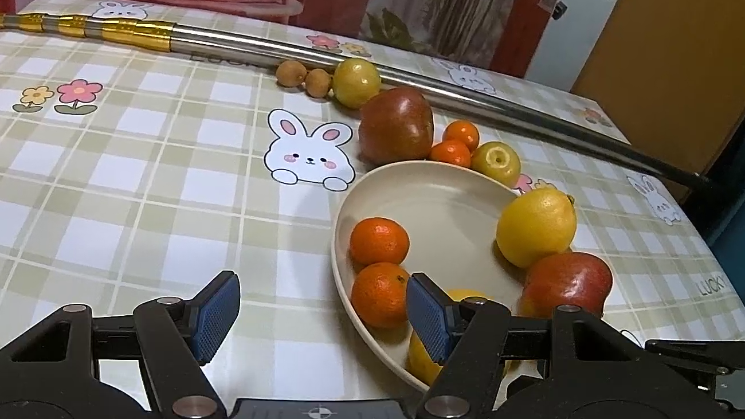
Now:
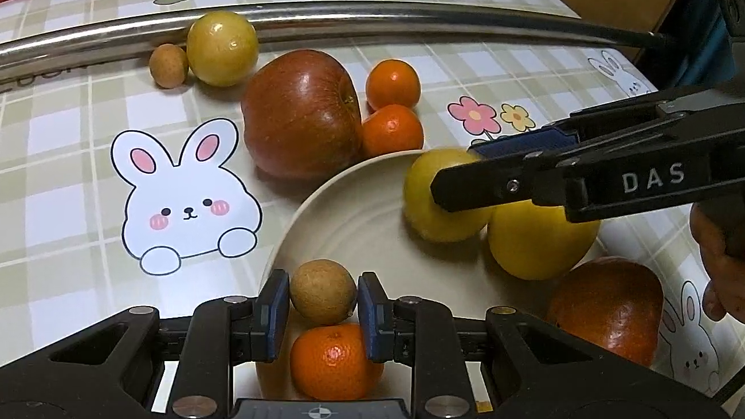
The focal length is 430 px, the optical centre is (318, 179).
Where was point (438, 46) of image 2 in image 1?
[504, 132]
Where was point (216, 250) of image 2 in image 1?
[321, 183]
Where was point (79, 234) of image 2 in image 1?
[236, 147]
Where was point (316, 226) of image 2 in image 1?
[388, 183]
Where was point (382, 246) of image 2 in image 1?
[425, 215]
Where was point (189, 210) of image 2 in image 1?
[310, 160]
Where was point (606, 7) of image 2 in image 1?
[662, 148]
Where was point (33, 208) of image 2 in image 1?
[207, 125]
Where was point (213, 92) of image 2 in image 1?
[342, 109]
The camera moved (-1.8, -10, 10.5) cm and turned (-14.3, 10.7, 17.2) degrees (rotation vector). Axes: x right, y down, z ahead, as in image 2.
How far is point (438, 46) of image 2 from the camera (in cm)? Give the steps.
Same point in image 1: (504, 132)
Lens distortion: too large to triangulate
Depth: about 34.8 cm
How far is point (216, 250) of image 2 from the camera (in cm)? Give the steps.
Same point in image 1: (321, 183)
Lens distortion: small
With the camera's turn undone = (321, 183) rotated by (14.3, -10.7, -17.2) degrees = (224, 85)
Disparity in y = 85 - 250 = -165 px
Pixels from centre = 85 - 179 = -94 px
Depth = (focal length * move down - pixels from centre * move ahead) / disparity = (430 * (-10) - (-94) * 10.5) / (-165) = (-4300 - (-987)) / (-165) = -3313 / (-165) = 20.1 cm
